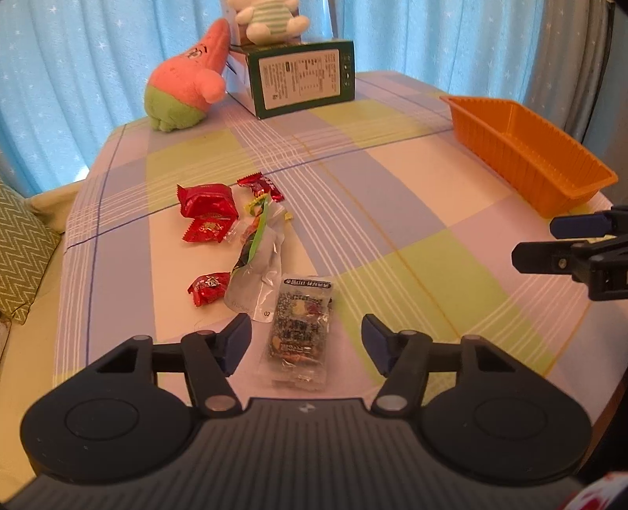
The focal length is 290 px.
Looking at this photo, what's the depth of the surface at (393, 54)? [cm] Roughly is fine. Depth: 74 cm.
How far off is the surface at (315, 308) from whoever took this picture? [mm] It's roughly 204 mm from the lens.
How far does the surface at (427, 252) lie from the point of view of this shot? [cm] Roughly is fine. It's roughly 26 cm from the lens.
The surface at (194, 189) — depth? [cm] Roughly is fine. The camera is 29 cm from the surface at (194, 189).
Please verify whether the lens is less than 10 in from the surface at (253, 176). No
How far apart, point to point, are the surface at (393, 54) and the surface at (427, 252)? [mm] 781 mm
